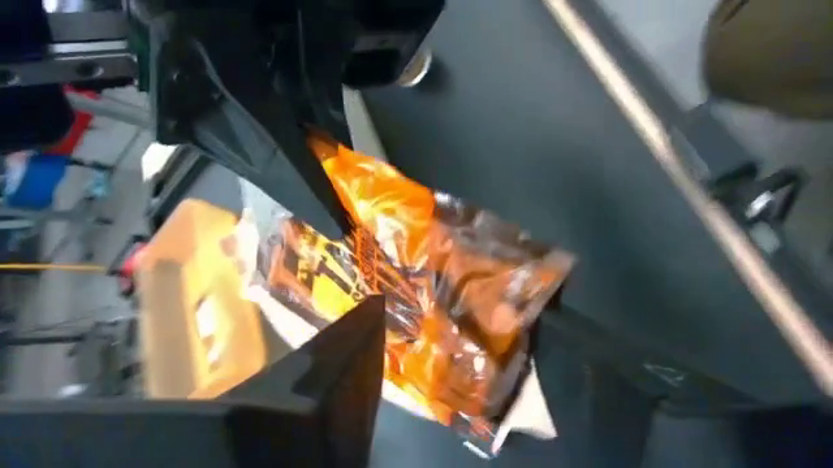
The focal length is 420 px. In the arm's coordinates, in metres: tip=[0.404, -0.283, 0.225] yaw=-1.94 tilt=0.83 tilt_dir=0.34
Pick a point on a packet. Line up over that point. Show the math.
Packet: at (430, 286)
Going straight down, the gripper lands at: (464, 311)
Offset right in the picture ≈ -0.010 m
Offset up in the picture ≈ 0.008 m
Picture right, in the arm's axes = (cos(yaw), sin(yaw)) = (cos(-1.94), sin(-1.94)) = (-0.361, -0.933)
Picture up, in the arm's axes = (-sin(yaw), cos(yaw)) = (0.933, -0.361)
Move = offset right × picture right + offset up × picture up = -0.010 × (-0.361, -0.933) + 0.008 × (0.933, -0.361) = (0.011, 0.006) m
Target = tip + move = (0.404, -0.283) + (0.011, 0.006) = (0.415, -0.277) m
Distance to move = √(0.011² + 0.006²) = 0.013 m
Already lined up (within 0.02 m)? 0.013 < 0.02, so yes
